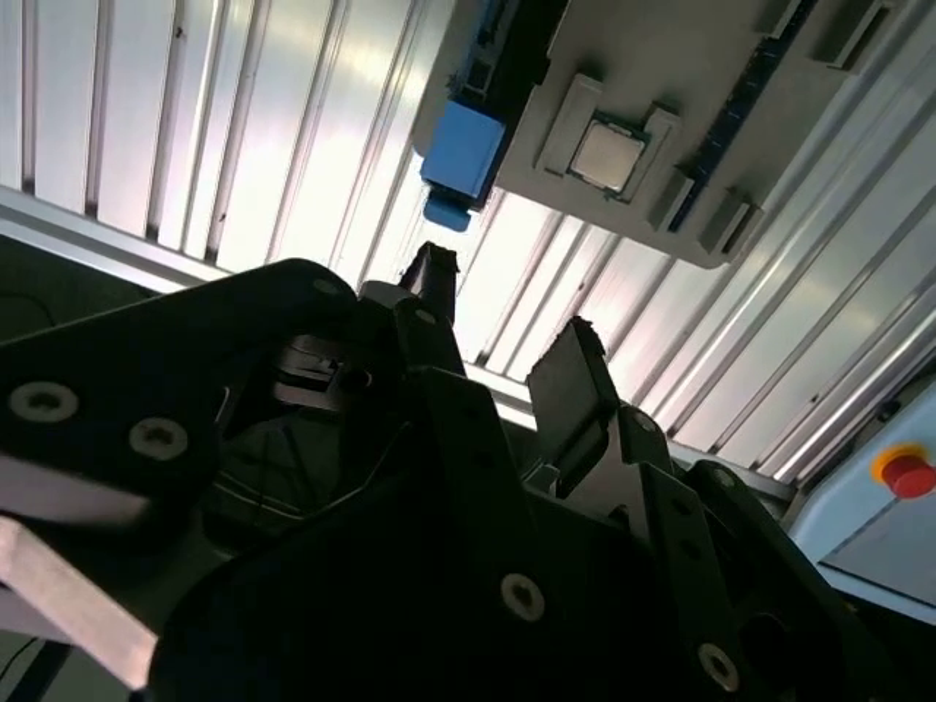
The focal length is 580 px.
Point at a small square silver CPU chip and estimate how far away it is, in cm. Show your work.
Location: (609, 152)
Edge pixels: (592, 184), (620, 128)
Size in pixels = √((620 − 592)² + (184 − 128)²) = 63 px
Real size ≈ 3.3 cm
Distance from the camera = focal length × real size / size in pixels = 580 × 3.3 / 63 = 30.4 cm
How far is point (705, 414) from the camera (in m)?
0.439
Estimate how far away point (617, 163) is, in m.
0.327
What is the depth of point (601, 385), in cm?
12.9
